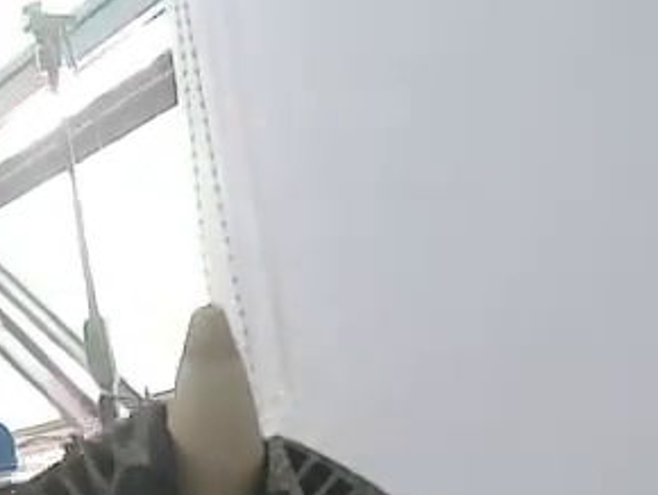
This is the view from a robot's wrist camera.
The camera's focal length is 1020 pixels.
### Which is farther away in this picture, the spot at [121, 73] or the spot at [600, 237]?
spot at [121, 73]

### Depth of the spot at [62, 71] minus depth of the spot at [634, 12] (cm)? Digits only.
64.4

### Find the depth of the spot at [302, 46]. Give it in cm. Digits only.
66.6

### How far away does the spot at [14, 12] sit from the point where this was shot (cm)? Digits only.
121.9

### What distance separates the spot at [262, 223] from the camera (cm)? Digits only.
68.4

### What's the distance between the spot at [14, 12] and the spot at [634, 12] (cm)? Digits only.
90.7

